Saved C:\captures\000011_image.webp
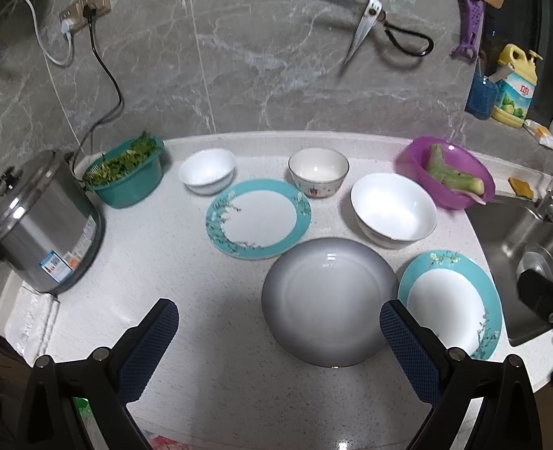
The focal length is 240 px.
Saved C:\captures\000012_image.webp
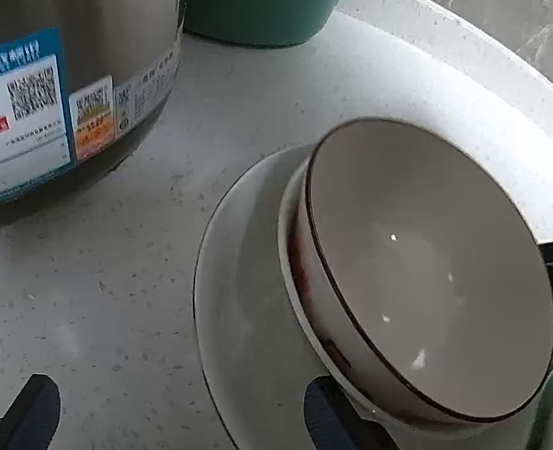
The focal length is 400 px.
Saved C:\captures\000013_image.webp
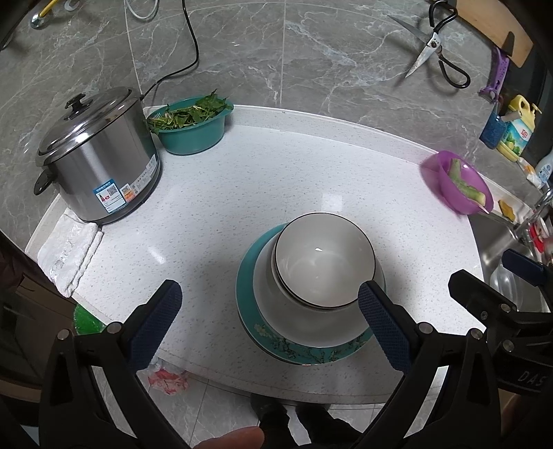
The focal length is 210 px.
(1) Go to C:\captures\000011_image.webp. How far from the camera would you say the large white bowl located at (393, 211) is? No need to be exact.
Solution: approx. 417 millimetres
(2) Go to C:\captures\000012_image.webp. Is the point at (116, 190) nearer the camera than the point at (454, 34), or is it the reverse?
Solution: the point at (116, 190)
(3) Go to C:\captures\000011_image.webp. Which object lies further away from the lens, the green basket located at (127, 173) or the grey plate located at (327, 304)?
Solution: the green basket
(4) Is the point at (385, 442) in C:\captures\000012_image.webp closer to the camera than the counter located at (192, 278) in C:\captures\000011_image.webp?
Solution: yes
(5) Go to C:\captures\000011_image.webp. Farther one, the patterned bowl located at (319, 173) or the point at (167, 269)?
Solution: the patterned bowl located at (319, 173)
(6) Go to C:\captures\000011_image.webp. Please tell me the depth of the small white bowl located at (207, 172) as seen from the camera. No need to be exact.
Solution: approx. 491 millimetres
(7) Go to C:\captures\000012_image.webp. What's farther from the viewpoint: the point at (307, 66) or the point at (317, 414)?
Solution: the point at (307, 66)
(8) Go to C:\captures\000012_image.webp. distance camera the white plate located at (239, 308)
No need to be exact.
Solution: approx. 152 millimetres
